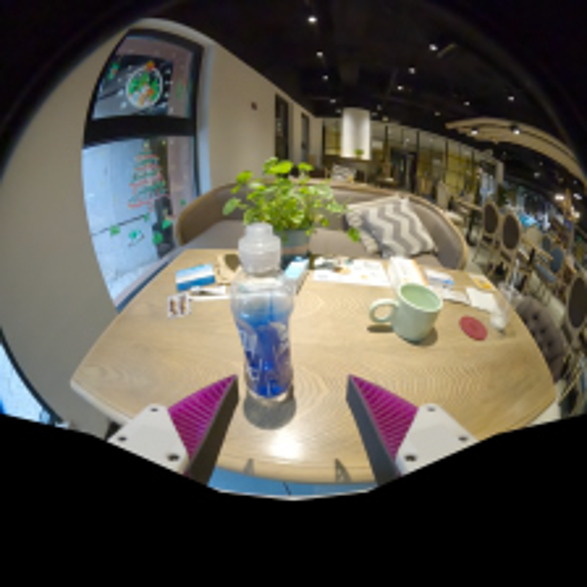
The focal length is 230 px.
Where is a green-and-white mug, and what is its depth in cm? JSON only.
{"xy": [412, 315], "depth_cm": 38.3}
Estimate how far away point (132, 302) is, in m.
0.492
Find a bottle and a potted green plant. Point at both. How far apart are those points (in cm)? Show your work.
Bottle: pixel (260, 297), depth ≈ 21.6 cm
Potted green plant: pixel (294, 208), depth ≈ 54.4 cm
Difference in the image plane ≈ 21.6 cm
Depth difference = 54.4 - 21.6 = 32.8 cm
Total distance = sqrt(difference in the image plane^2 + depth difference^2) = sqrt(21.6^2 + 32.8^2) = 39.3 cm
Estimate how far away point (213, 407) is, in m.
0.104
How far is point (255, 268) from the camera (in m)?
0.212
